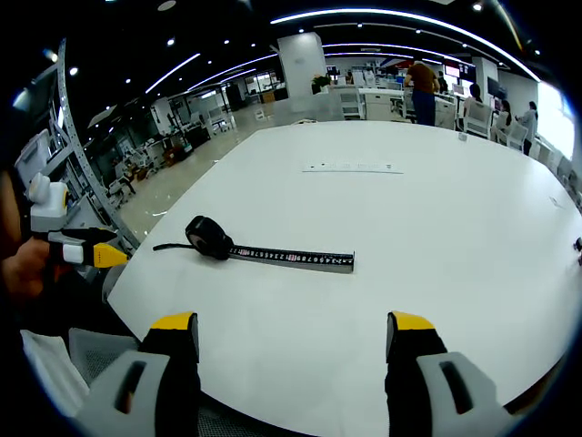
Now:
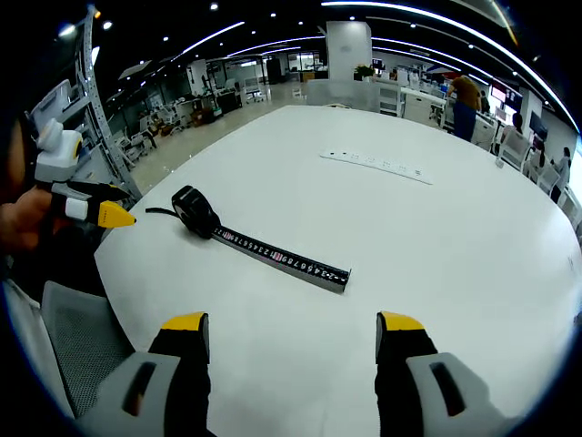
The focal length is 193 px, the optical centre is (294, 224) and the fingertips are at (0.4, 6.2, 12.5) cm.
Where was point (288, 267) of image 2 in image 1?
[303, 263]
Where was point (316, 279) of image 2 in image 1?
[328, 267]
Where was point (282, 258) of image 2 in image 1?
[296, 257]
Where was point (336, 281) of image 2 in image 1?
[346, 264]
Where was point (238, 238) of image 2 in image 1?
[254, 251]
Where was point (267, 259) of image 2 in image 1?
[284, 262]
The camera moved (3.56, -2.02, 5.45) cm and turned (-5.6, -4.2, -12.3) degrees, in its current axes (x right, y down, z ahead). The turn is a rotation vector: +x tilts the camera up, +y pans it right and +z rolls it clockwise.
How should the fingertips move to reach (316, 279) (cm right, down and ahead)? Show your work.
Match in image 1: (328, 267)
Lens distortion: small
Without the rotation = (328, 267) rotated by (5.6, 4.2, 12.3) degrees = (334, 256)
Disparity in y = 256 - 279 = -23 px
Pixels from centre = 256 - 224 = 32 px
Depth = (focal length * move down - pixels from centre * move ahead) / disparity = (193 * (-2.02) - 32 * 5.45) / (-23) = (-389.86 - 174.4) / (-23) = -564.26 / (-23) = 24.5 cm
Right of the camera: about 2.8 cm
Down from the camera: about 7.2 cm
From the fingertips = (right, down, depth) - fingertips = (2.8, 7.2, 24.5) - (0.4, 6.2, 12.5) = (2.4, 1.0, 12.0) cm
Between the fingers? no
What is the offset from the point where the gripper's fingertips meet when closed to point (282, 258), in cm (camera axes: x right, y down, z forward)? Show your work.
Match in image 1: (296, 257)
Lens distortion: small
Without the rotation = (296, 257) rotated by (5.6, 4.2, 12.3) degrees = (305, 239)
Disparity in x = 305 - 282 = 23 px
Pixels from centre = 305 - 294 = 11 px
Depth = (focal length * move right - pixels from centre * move ahead) / disparity = (193 * 3.56 - 11 * 5.45) / 23 = (687.08 - 59.95) / 23 = 627.13 / 23 = 27.3 cm
Right of the camera = (x - centre x) * depth / focal length = (282 - 294) * 27.3 / 193 = -1.7 cm
Down from the camera = (y - centre y) * depth / focal length = (258 - 224) * 27.3 / 193 = 4.8 cm
From the fingertips = (right, down, depth) - fingertips = (-1.7, 4.8, 27.3) - (0.4, 6.2, 12.5) = (-2.1, -1.4, 14.8) cm
Between the fingers? no
